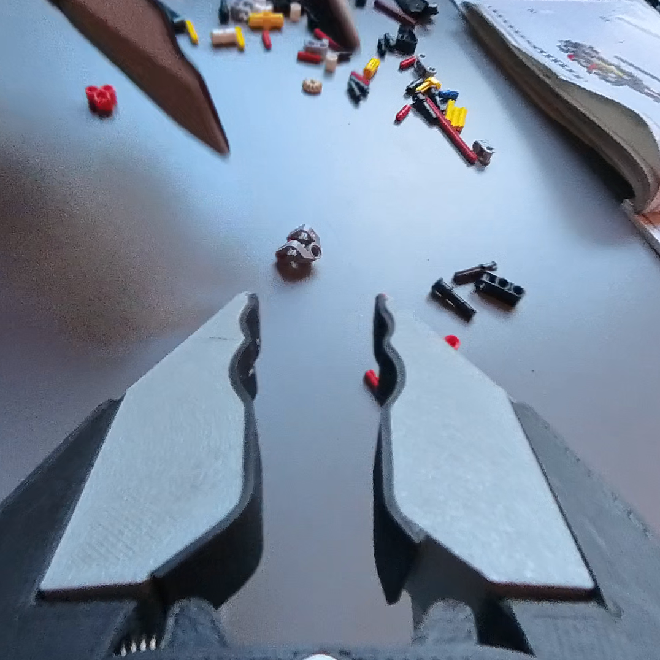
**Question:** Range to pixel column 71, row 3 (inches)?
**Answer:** 5.9 inches

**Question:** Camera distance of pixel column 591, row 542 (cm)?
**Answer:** 6.9 centimeters

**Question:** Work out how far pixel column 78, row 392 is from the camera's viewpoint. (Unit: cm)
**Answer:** 18.5 centimeters

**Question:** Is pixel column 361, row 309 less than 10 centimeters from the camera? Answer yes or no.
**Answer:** No

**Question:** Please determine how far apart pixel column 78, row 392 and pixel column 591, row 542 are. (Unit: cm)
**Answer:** 17.6 centimeters

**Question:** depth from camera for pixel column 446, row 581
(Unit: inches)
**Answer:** 2.6 inches

